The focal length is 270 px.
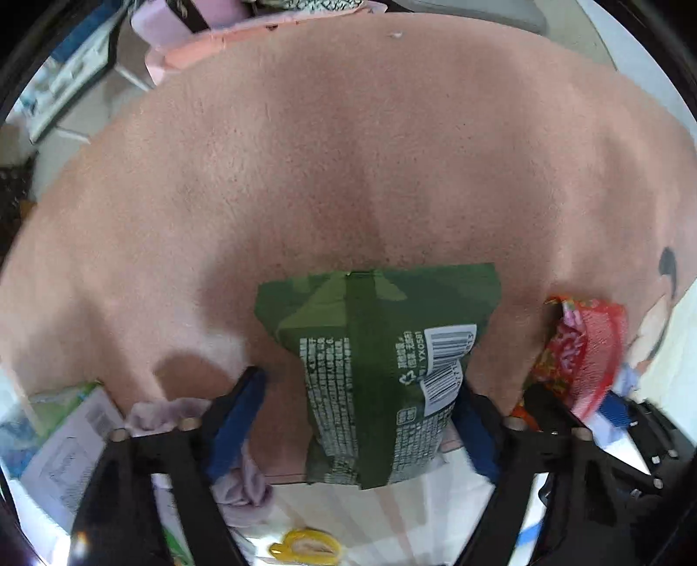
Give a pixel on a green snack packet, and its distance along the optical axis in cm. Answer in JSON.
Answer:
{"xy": [373, 365], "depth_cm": 6.3}

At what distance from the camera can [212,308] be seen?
0.278 feet

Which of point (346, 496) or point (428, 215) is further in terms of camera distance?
point (346, 496)

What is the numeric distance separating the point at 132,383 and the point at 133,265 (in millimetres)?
64

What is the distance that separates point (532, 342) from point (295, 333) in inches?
3.91

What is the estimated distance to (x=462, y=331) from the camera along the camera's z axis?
0.068m

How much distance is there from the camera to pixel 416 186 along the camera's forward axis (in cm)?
7.6

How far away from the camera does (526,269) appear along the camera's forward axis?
0.086 metres

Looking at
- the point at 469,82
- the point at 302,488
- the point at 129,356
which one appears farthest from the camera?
the point at 302,488

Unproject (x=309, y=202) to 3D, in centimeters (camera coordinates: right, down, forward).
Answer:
(-1.2, -2.8, 7.6)

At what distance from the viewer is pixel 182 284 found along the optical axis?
0.081 meters

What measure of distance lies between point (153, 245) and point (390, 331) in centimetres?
8.6

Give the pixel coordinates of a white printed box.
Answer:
[69, 456]

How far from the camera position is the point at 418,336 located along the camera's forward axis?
0.067 meters

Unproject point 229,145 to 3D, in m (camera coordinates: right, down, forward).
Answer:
(-0.038, -0.047, 0.068)

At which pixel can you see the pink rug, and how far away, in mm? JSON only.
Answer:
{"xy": [348, 152], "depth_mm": 72}

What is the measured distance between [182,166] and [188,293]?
4.5 centimetres

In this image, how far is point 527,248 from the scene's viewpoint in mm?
83

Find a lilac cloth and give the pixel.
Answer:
(245,478)

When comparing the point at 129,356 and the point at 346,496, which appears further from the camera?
the point at 346,496

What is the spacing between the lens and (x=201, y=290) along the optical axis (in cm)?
8.3
